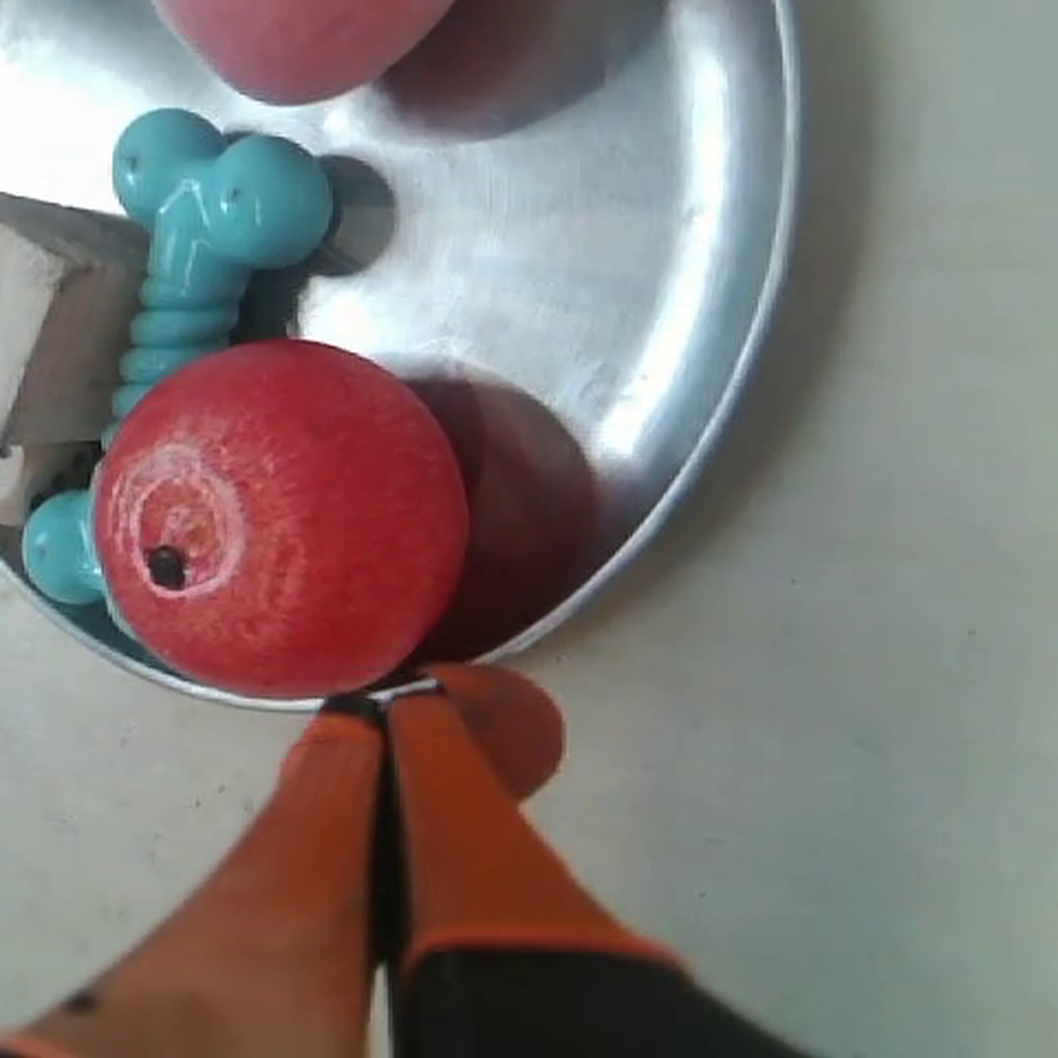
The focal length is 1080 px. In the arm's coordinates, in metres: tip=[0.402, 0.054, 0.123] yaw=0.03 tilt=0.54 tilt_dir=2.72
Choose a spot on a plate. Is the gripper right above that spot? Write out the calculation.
Plate: pixel (558, 241)
Spot straight below the gripper: (676, 557)
Gap right in the picture ≈ -0.031 m
Gap up in the picture ≈ 0.070 m
Picture right, in the arm's axes = (cos(yaw), sin(yaw)) = (cos(0.03), sin(0.03)) = (1.000, 0.030)
Picture up, in the arm's axes = (-sin(yaw), cos(yaw)) = (-0.030, 1.000)
Move = gap right * picture right + gap up * picture up = -0.031 * (1.000, 0.030) + 0.070 * (-0.030, 1.000) = (-0.033, 0.069) m
New position = tip + move = (0.402, 0.054) + (-0.033, 0.069) = (0.369, 0.123) m
Distance to move = sqrt((-0.033)^2 + 0.069^2) = 0.076 m
Lined up (within 0.02 m)? 0.076 >= 0.02, so no
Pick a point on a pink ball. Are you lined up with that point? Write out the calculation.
Pink ball: pixel (278, 49)
Spot straight below the gripper: (676, 557)
Gap right in the picture ≈ -0.076 m
Gap up in the picture ≈ 0.105 m
Picture right, in the arm's axes = (cos(yaw), sin(yaw)) = (cos(0.03), sin(0.03)) = (1.000, 0.030)
Picture up, in the arm's axes = (-sin(yaw), cos(yaw)) = (-0.030, 1.000)
Move = gap right * picture right + gap up * picture up = -0.076 * (1.000, 0.030) + 0.105 * (-0.030, 1.000) = (-0.079, 0.103) m
New position = tip + move = (0.402, 0.054) + (-0.079, 0.103) = (0.323, 0.157) m
Distance to move = sqrt((-0.079)^2 + 0.103^2) = 0.130 m
Lined up (within 0.02 m)? 0.130 >= 0.02, so no
